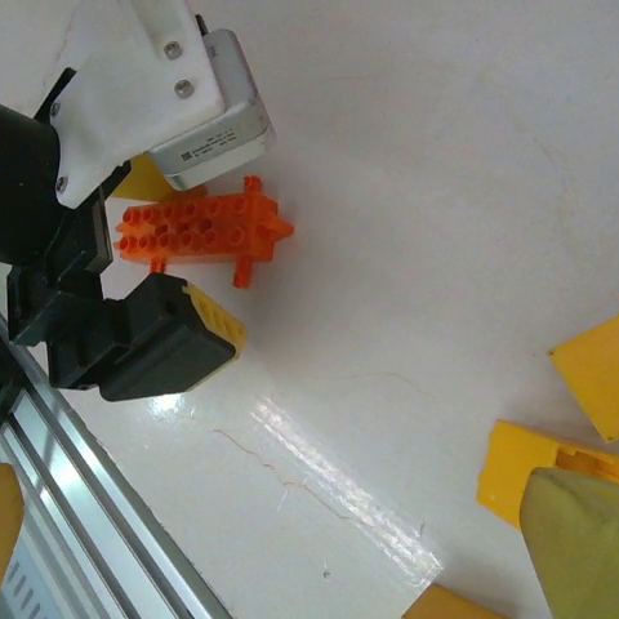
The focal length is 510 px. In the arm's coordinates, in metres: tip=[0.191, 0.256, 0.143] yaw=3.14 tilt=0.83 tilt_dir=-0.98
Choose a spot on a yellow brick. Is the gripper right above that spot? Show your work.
Yellow brick: pixel (520, 450)
Where the gripper would land: (442, 447)
Gap right in the image ≈ 0.031 m
Gap up in the image ≈ 0.001 m
Image right, in the arm's axes = (cos(yaw), sin(yaw)) = (cos(3.14), sin(3.14)) = (-1.000, 0.002)
Image up, in the arm's axes = (-sin(yaw), cos(yaw)) = (-0.002, -1.000)
Move = gap right · image right + gap up · image up = 0.031 · (-1.000, 0.002) + 0.001 · (-0.002, -1.000) = (-0.031, -0.001) m
Goal = tip + move = (0.191, 0.256) + (-0.031, -0.001) = (0.160, 0.255) m
Length of the move = √((-0.031)² + (-0.001)²) = 0.031 m
Lined up (within 0.02 m)? 0.031 ≥ 0.02, so no
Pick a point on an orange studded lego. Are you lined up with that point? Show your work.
Orange studded lego: pixel (236, 228)
Where the gripper would land: (442, 447)
Gap right in the image ≈ -0.085 m
Gap up in the image ≈ 0.101 m
Image right, in the arm's axes = (cos(yaw), sin(yaw)) = (cos(3.14), sin(3.14)) = (-1.000, 0.002)
Image up, in the arm's axes = (-sin(yaw), cos(yaw)) = (-0.002, -1.000)
Move = gap right · image right + gap up · image up = -0.085 · (-1.000, 0.002) + 0.101 · (-0.002, -1.000) = (0.085, -0.101) m
Goal = tip + move = (0.191, 0.256) + (0.085, -0.101) = (0.276, 0.155) m
Length of the move = √(0.085² + (-0.101)²) = 0.132 m
Lined up (within 0.02 m)? 0.132 ≥ 0.02, so no
